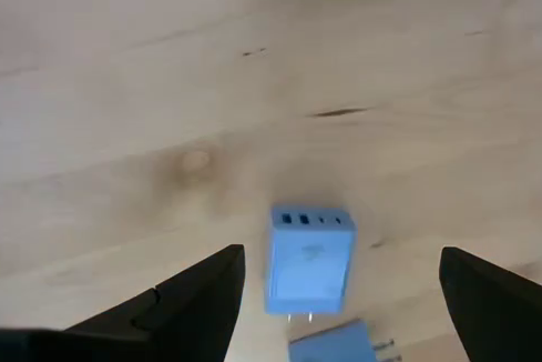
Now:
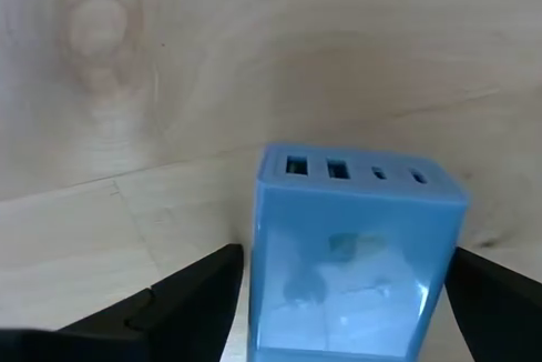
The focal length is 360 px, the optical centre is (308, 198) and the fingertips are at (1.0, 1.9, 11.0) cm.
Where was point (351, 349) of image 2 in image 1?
[313, 295]
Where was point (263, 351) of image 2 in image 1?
[272, 296]
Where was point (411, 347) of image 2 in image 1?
[339, 292]
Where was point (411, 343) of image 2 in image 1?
[341, 292]
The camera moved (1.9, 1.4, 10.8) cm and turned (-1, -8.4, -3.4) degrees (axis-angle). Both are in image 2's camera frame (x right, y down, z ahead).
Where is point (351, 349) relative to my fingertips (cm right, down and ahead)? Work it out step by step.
Same point in image 1: (313, 295)
Lens distortion: small
Without the rotation = (313, 295) rotated by (1, 8.4, 3.4) degrees = (360, 291)
Shift in y = 291 - 349 = -58 px
Pixels from centre = 291 - 198 = 93 px
Depth = (focal length × move down - pixels from centre × move ahead) / shift = (360 × 1.4 - 93 × 10.8) / (-58) = (504 - 1004.4) / (-58) = -500.4 / (-58) = 8.6 cm
Right of the camera = (x - centre x) × depth / focal length = (351 - 308) × 8.6 / 360 = 1.0 cm
Down from the camera = (y - centre y) × depth / focal length = (349 - 198) × 8.6 / 360 = 3.6 cm
From the fingertips = (right, down, depth) - fingertips = (1.0, 3.6, 8.6) - (1.0, 1.9, 11.0) = (0.0, 1.7, -2.4) cm
Between the fingers? maybe
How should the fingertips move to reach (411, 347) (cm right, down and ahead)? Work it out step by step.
Same point in image 1: (339, 292)
Lens distortion: small
Without the rotation = (339, 292) rotated by (1, 8.4, 3.4) degrees = (387, 291)
Shift in y = 291 - 347 = -56 px
Pixels from centre = 291 - 198 = 93 px
Depth = (focal length × move down - pixels from centre × move ahead) / shift = (360 × 1.4 - 93 × 10.8) / (-56) = (504 - 1004.4) / (-56) = -500.4 / (-56) = 8.9 cm
Right of the camera = (x - centre x) × depth / focal length = (411 - 308) × 8.9 / 360 = 2.5 cm
Down from the camera = (y - centre y) × depth / focal length = (347 - 198) × 8.9 / 360 = 3.7 cm
From the fingertips = (right, down, depth) - fingertips = (2.5, 3.7, 8.9) - (1.0, 1.9, 11.0) = (1.5, 1.8, -2.1) cm
Between the fingers? maybe
